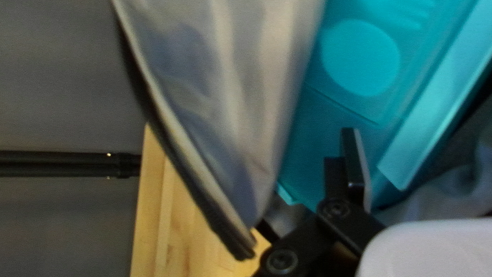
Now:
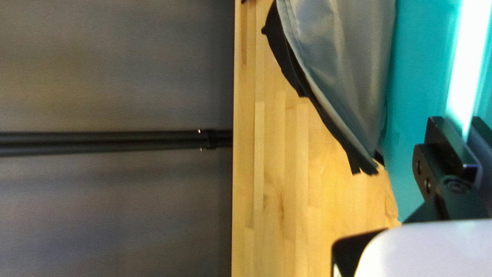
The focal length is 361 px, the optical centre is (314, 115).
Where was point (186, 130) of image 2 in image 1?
[90, 153]
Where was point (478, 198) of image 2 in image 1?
on the gripper
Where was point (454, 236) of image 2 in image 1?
on the gripper
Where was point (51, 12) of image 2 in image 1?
out of view
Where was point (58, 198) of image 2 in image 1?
out of view
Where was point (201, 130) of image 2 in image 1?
[111, 154]
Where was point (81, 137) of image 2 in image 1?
out of view
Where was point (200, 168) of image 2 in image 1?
[105, 203]
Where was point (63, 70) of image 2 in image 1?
out of view
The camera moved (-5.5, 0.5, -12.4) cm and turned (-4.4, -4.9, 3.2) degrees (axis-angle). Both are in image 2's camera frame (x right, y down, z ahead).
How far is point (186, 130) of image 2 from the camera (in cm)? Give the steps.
In image 1: (90, 153)
Lens distortion: small
Corrected for the turn = (90, 153) rotated by (4.4, 4.9, -3.2) degrees = (133, 135)
Parallax in x = 133 - 186 = -53 px
Pixels from centre = 133 - 314 = -181 px
Depth = (focal length * move right - pixels from centre * move ahead) / parallax = (361 * (-5.5) - (-181) * (-12.4)) / (-53) = (-1985.5 - 2244.4) / (-53) = -4229.9 / (-53) = 79.8 cm
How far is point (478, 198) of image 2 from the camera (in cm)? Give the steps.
In image 1: it moves with the camera, so can't triangulate
Depth ~ 10.9 cm
